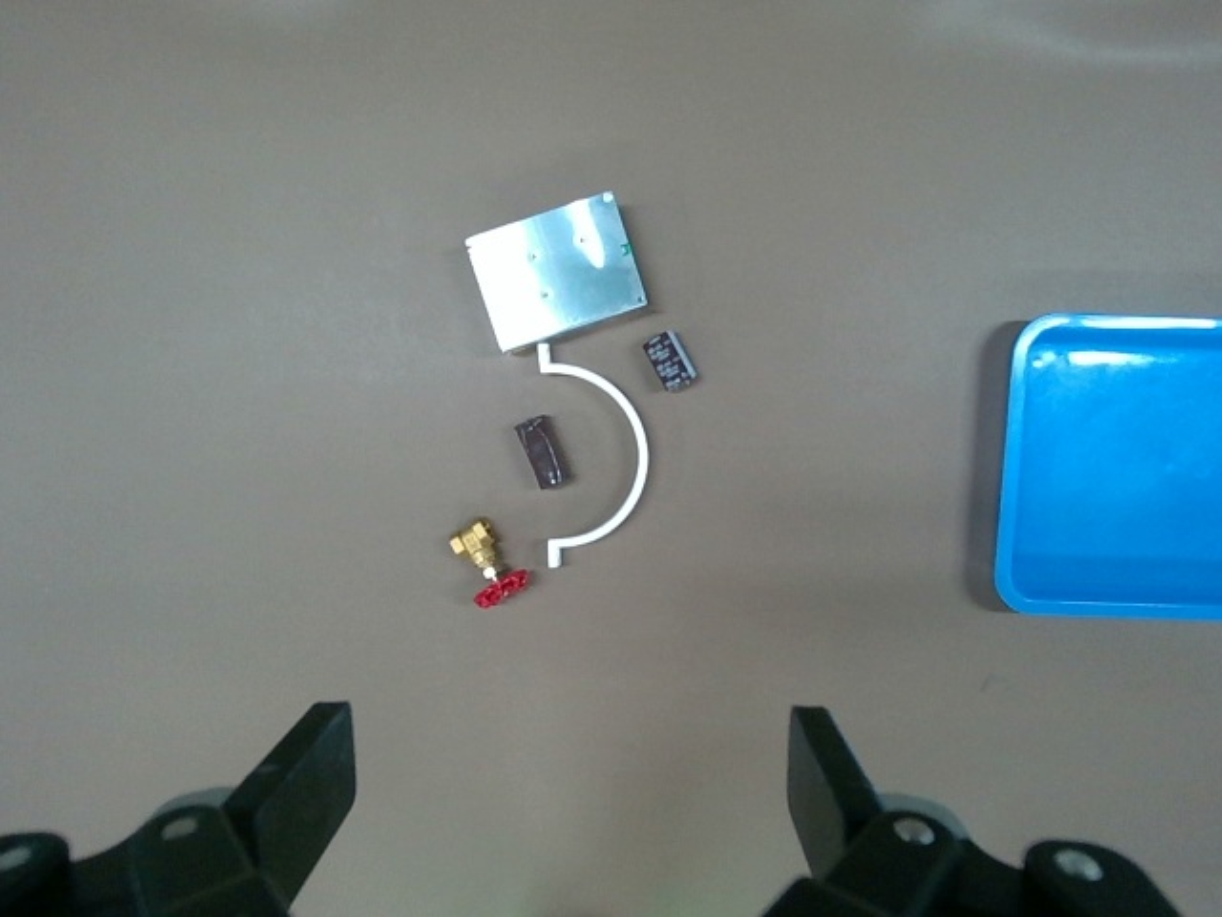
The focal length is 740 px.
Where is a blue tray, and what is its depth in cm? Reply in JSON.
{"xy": [1117, 469], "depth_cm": 66.7}
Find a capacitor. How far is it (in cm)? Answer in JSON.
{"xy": [669, 362], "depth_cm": 64.2}
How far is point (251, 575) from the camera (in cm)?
68.5
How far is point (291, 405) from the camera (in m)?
0.669
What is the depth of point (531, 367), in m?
0.665
